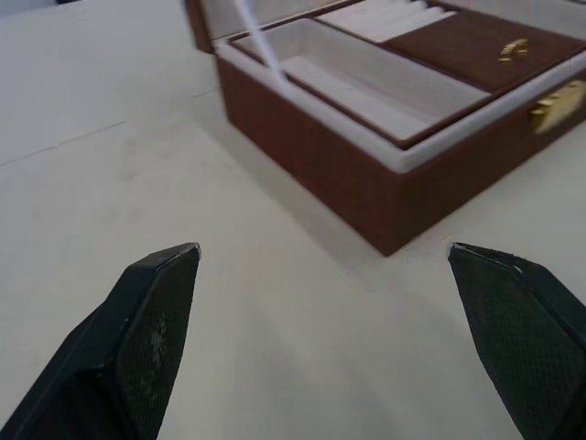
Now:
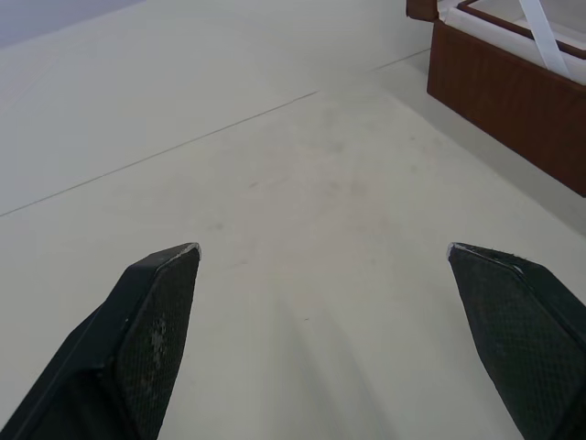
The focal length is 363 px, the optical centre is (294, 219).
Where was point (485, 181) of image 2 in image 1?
[251, 204]
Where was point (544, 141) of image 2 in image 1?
[298, 165]
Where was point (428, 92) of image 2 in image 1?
[230, 121]
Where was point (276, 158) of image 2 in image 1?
[59, 191]
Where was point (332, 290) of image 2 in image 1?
[67, 329]
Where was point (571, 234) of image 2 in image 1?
[310, 251]
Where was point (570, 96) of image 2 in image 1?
[299, 123]
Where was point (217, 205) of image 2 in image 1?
out of view
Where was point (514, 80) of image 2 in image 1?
[268, 109]
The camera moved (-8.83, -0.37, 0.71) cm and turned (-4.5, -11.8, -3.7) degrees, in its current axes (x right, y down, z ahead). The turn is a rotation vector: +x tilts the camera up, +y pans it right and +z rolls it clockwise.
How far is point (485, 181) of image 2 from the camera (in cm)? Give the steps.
In image 1: (251, 204)
Lens distortion: small
Without the rotation = (251, 204) rotated by (4.5, 11.8, 3.7) degrees = (328, 175)
Shift in x = 328 - 485 = -157 px
Pixels from centre = 328 - 294 = 34 px
Depth = (focal length * move right - pixels from centre * move ahead) / shift = (363 * (-8.83) - 34 * 0.71) / (-157) = (-3205.29 - 24.14) / (-157) = -3229.43 / (-157) = 20.6 cm
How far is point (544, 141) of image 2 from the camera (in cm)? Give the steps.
In image 1: (298, 165)
Lens distortion: small
Without the rotation = (298, 165) rotated by (4.5, 11.8, 3.7) degrees = (379, 136)
Shift in x = 379 - 544 = -165 px
Pixels from centre = 379 - 294 = 85 px
Depth = (focal length * move right - pixels from centre * move ahead) / shift = (363 * (-8.83) - 85 * 0.71) / (-165) = (-3205.29 - 60.35) / (-165) = -3265.64 / (-165) = 19.8 cm
